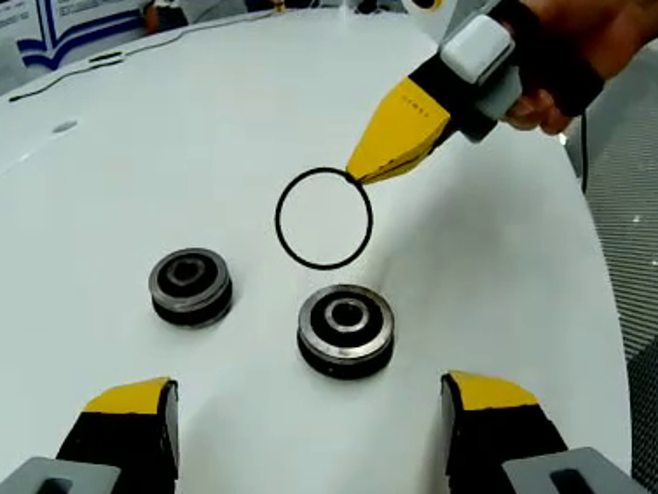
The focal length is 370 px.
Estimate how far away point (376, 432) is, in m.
0.126
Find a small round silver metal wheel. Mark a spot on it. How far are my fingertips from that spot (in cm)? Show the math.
Where the fingertips would meet: pixel (314, 383), depth ≈ 11.6 cm
Small round silver metal wheel: pixel (344, 323), depth ≈ 15.1 cm
Ahead = object depth - fingertip depth = 15.1 - 11.6 = 3.5 cm
Right of the fingertips ≈ 1.4 cm
Down from the fingertips ≈ -1.0 cm
Distance = sqrt(ahead^2 + right^2 + down^2) = sqrt(3.5^2 + 1.4^2 + (-1.0)^2) = 3.9 cm
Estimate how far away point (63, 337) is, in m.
0.160
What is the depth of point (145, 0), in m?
2.247
